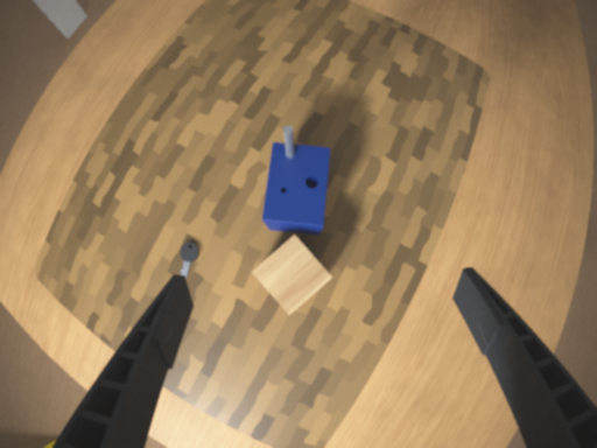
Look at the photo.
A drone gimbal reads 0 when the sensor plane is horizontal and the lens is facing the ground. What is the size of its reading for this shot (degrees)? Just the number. 9
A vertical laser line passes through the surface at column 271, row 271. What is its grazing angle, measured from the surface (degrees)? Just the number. 90
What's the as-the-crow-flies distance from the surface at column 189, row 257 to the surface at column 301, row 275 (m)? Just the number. 0.11
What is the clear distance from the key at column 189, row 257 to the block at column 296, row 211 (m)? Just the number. 0.07
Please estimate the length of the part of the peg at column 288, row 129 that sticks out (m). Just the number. 0.04
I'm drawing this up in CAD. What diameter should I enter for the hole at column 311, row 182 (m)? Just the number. 0.01
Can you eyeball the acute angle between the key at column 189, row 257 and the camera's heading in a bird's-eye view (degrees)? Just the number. 25
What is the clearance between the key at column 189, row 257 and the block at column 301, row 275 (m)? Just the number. 0.06
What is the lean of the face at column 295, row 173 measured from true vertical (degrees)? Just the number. 90
